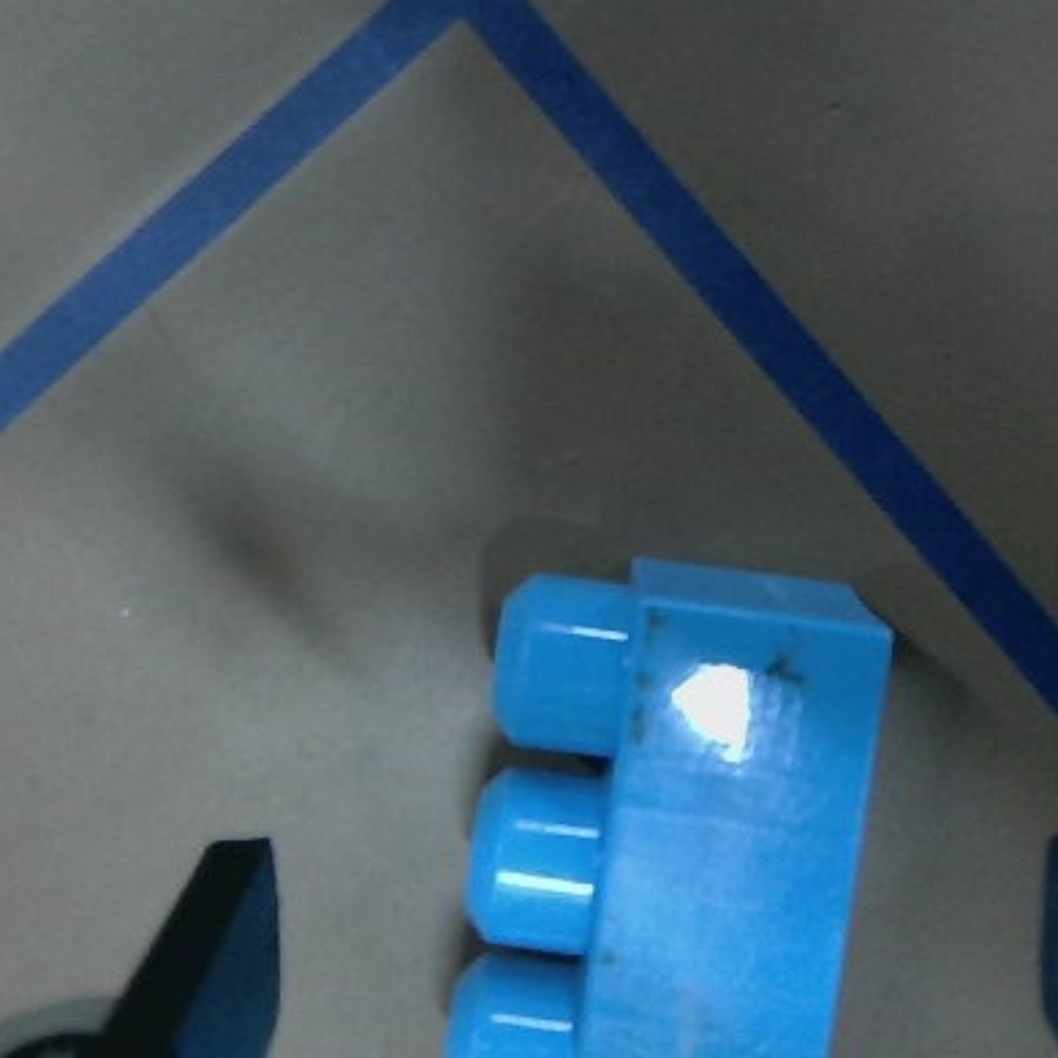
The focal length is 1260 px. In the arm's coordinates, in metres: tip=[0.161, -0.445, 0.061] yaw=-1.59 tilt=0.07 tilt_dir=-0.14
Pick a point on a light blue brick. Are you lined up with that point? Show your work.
Light blue brick: at (684, 841)
Going straight down, the gripper lands at: (654, 793)
Error right in the image ≈ 0.004 m
Error up in the image ≈ -0.007 m
Image right, in the arm's axes = (cos(yaw), sin(yaw)) = (cos(-1.59), sin(-1.59)) = (-0.019, -1.000)
Image up, in the arm's axes = (-sin(yaw), cos(yaw)) = (1.000, -0.019)
Move = error right × image right + error up × image up = 0.004 × (-0.019, -1.000) + (-0.007) × (1.000, -0.019) = (-0.007, -0.004) m
New position = tip + move = (0.161, -0.445) + (-0.007, -0.004) = (0.154, -0.449) m
Length of the move = √((-0.007)² + (-0.004)²) = 0.008 m
Lined up (within 0.02 m)? 0.008 < 0.02, so yes
